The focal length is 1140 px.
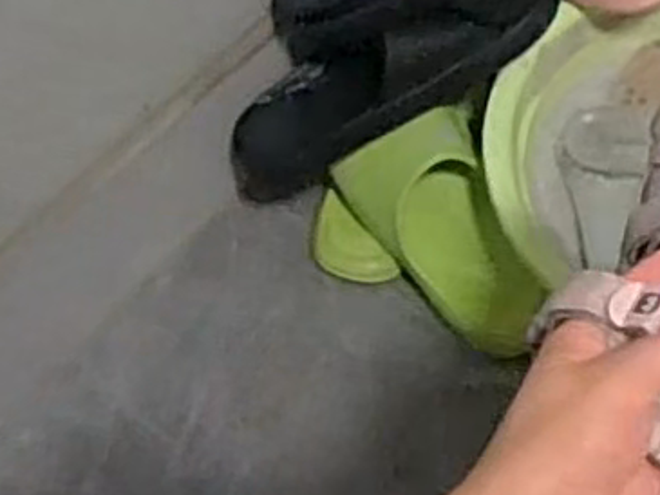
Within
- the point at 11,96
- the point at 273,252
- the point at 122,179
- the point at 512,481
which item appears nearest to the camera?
the point at 512,481

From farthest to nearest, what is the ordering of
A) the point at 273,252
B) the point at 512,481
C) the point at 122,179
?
the point at 273,252 > the point at 122,179 > the point at 512,481

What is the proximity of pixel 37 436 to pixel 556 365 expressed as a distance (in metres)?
0.61

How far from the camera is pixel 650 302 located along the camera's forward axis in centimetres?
39.7

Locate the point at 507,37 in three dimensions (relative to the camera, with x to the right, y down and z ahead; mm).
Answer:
(134, -159, 853)

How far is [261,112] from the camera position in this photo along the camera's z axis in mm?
933

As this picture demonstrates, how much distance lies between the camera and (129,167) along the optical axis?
0.85m

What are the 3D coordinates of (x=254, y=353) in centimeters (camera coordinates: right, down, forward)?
(-6.1, 8.5, 92.3)

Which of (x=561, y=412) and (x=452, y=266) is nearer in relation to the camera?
(x=561, y=412)

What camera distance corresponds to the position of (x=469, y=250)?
2.920 ft

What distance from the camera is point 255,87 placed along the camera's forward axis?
914mm

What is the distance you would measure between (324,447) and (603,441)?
1.769 ft

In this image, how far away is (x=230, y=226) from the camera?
0.98 m

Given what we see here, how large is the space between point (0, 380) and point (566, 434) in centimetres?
61.5

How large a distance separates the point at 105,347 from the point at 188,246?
0.358ft

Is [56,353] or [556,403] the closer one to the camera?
[556,403]

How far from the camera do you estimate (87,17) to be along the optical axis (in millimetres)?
750

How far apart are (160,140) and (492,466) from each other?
53.7 cm

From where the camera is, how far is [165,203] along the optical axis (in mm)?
898

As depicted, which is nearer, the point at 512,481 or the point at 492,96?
the point at 512,481

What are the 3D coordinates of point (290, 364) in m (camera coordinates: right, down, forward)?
(-0.032, 0.094, 0.919)

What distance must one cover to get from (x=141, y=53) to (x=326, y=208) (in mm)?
216

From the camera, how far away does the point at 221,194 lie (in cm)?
94.5
